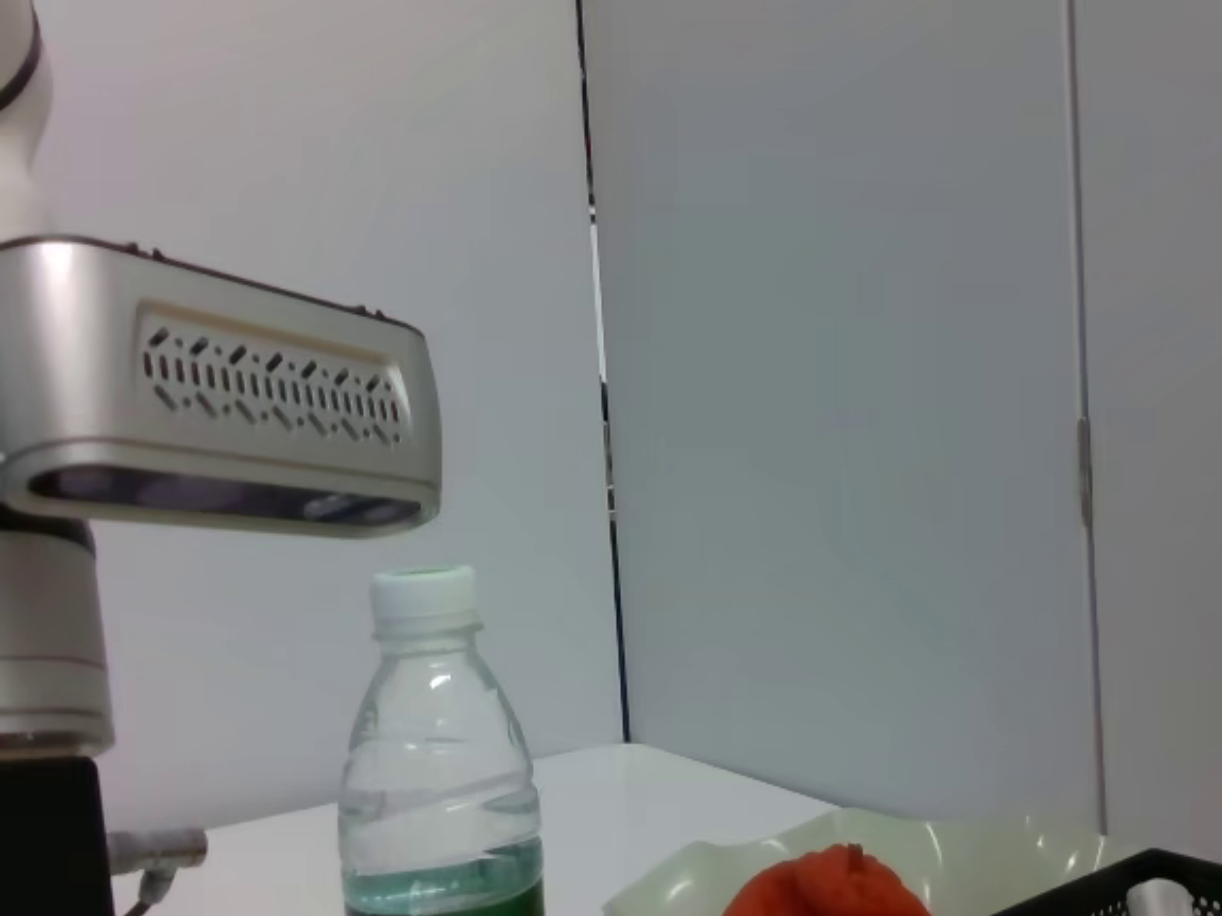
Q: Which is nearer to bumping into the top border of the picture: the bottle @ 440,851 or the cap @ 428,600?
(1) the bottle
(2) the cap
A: 2
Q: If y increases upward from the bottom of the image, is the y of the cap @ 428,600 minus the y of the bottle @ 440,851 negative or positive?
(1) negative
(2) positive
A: 2
